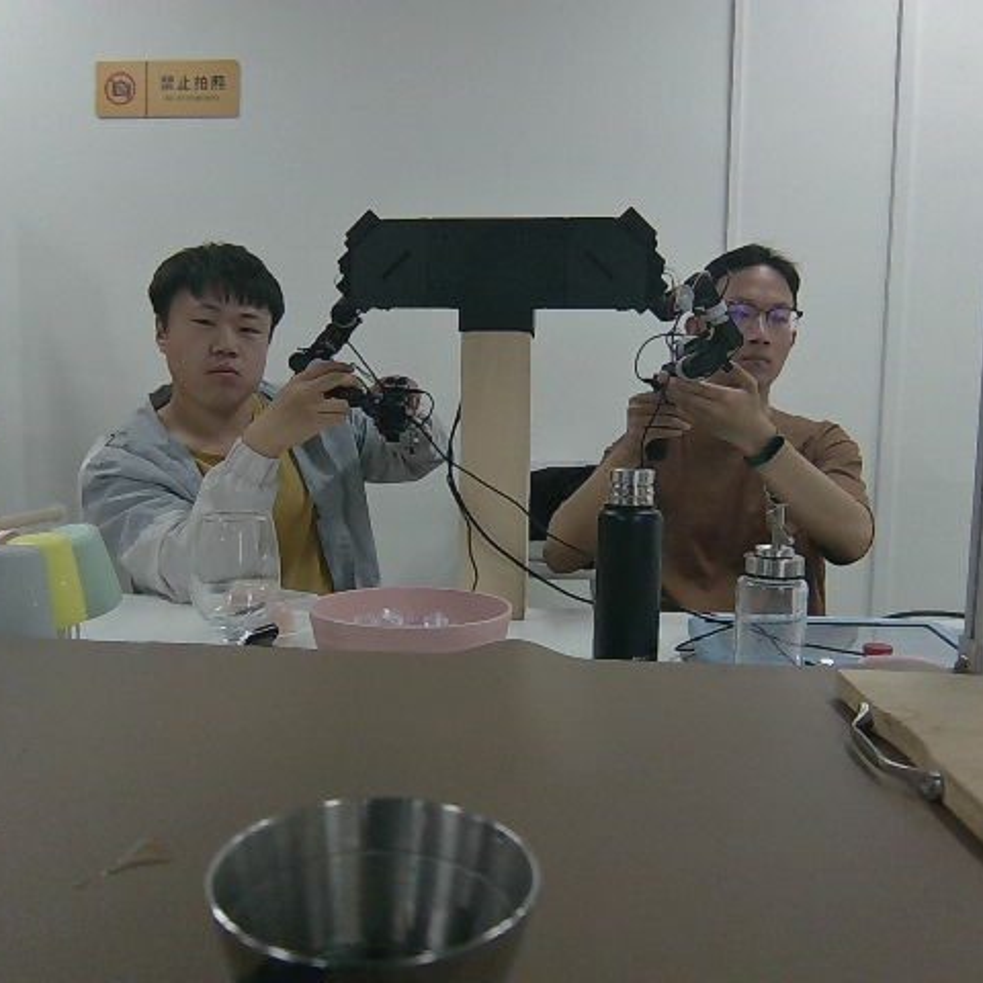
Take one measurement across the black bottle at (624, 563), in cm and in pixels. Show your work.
Physical size ≈ 6.7 cm
Edge pixels: (597, 563), (660, 565)
Size in the image = √((660 − 597)² + (565 − 563)²) = 63 px
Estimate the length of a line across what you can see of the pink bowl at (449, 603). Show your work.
Physical size ≈ 18.0 cm
Edge pixels: (310, 616), (508, 621)
Size in the image = √((508 − 310)² + (621 − 616)²) = 198 px
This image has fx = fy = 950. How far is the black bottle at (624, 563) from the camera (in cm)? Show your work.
Distance from the camera = focal length × physical size / size in the image = 950 × 6.7 / 63 = 101.0 cm
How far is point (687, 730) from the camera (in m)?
0.549
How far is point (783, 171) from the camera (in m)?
2.471
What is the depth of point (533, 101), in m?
2.471
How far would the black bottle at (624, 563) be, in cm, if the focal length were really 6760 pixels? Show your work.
Distance from the camera = focal length × physical size / size in the image = 6760 × 6.7 / 63 = 718.9 cm
